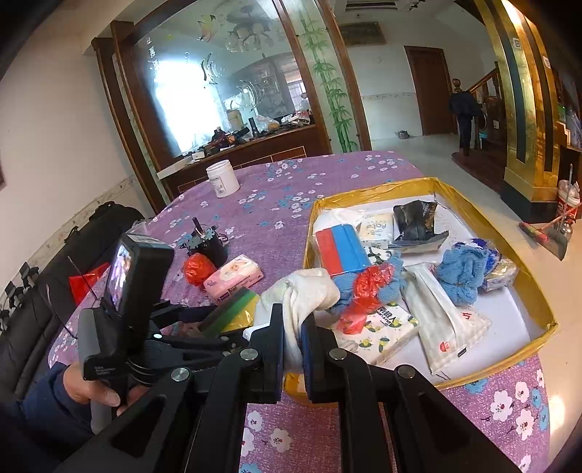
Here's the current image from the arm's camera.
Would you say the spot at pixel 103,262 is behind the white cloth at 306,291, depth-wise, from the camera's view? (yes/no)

Yes.

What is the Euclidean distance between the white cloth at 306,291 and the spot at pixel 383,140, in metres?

4.654 m.

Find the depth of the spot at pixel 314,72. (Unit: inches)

41.2 in.

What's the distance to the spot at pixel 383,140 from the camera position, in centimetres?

375.5 cm.

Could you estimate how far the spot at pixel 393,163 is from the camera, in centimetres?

54.6 cm.

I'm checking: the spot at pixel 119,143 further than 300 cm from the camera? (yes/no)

No.

